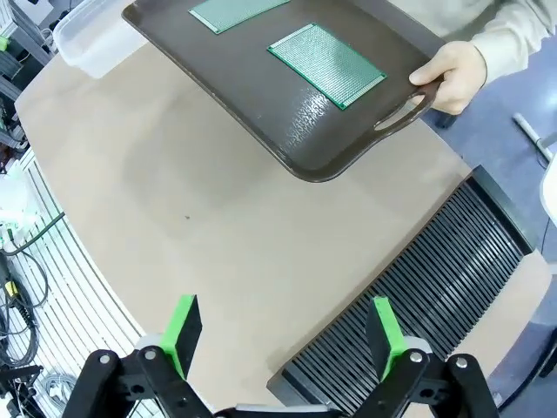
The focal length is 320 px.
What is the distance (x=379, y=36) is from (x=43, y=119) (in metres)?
0.710

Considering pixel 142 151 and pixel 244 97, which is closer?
pixel 244 97

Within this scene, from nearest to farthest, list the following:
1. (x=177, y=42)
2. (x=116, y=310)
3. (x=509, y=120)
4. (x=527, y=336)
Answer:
(x=177, y=42) < (x=116, y=310) < (x=527, y=336) < (x=509, y=120)

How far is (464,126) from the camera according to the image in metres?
1.379

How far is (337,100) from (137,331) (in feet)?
1.939

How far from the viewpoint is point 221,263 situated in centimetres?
47.6

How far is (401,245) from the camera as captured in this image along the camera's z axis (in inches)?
18.26

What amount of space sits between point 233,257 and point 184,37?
0.324 m

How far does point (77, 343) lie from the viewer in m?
0.595

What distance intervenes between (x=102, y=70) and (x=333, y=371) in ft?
2.357

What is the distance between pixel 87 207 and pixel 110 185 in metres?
0.063

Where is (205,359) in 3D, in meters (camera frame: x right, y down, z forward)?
(-0.115, 0.226, 0.450)

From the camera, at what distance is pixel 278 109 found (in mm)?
303

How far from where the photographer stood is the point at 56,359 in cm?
59.0

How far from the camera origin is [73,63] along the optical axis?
1.519ft

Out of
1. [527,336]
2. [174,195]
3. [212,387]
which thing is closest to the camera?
[212,387]

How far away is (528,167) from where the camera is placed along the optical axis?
1310 millimetres

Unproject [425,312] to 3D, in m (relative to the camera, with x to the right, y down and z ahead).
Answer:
(0.226, 0.148, 0.431)

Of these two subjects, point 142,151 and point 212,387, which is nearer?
point 212,387

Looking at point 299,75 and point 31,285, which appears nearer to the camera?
point 299,75

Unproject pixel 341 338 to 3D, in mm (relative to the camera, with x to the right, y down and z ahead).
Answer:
(92, 179, 429)

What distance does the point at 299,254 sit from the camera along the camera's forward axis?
1.546 feet

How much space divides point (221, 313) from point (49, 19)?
9.536ft
